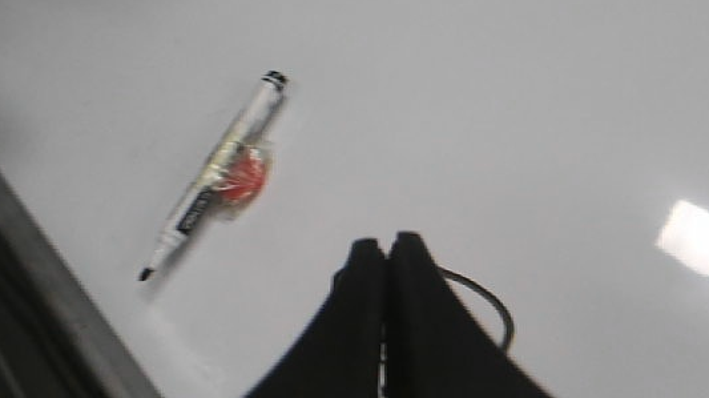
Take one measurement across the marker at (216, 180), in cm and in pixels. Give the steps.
Physical size ≈ 2.9 cm
Edge pixels: (201, 170), (243, 199)
Apparent size = √((243 − 201)² + (199 − 170)²) = 51 px
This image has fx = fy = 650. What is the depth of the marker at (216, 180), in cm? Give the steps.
Distance = focal length × physical size ÷ apparent size = 650 × 2.9 ÷ 51 = 37.0 cm
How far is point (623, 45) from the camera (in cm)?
35.3
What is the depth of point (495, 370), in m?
0.07
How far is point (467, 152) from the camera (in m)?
0.35
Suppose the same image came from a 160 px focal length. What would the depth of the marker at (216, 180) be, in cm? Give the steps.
Distance = focal length × physical size ÷ apparent size = 160 × 2.9 ÷ 51 = 9.1 cm
